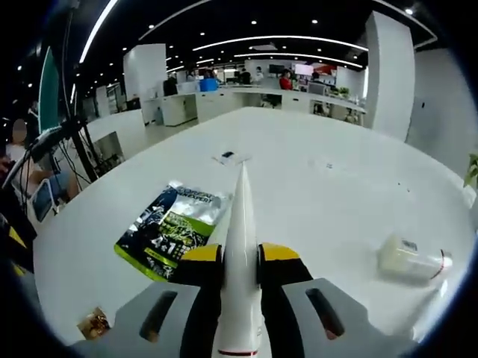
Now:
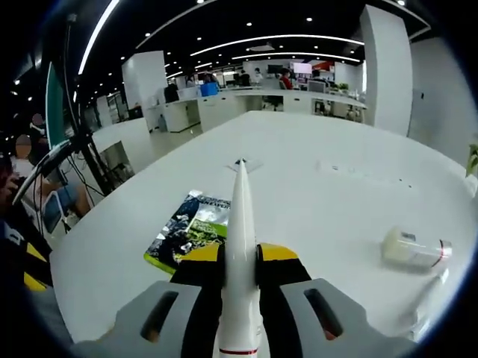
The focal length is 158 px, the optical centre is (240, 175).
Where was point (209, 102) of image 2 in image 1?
[207, 97]
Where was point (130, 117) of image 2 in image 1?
[127, 108]
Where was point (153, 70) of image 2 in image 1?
[154, 63]
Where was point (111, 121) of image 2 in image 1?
[109, 112]
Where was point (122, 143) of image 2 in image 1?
[116, 134]
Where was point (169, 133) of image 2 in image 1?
[165, 126]
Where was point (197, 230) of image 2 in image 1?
[171, 224]
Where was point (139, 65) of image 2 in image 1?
[140, 57]
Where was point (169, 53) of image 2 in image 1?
[171, 46]
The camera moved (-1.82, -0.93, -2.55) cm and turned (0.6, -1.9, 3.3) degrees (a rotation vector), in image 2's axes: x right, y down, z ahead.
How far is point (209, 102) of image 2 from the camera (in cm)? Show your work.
In image 1: (207, 97)
Lens distortion: too large to triangulate
Depth ≈ 254.0 cm
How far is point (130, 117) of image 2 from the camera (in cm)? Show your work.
In image 1: (127, 108)
Lens distortion: too large to triangulate
Depth ≈ 353.9 cm
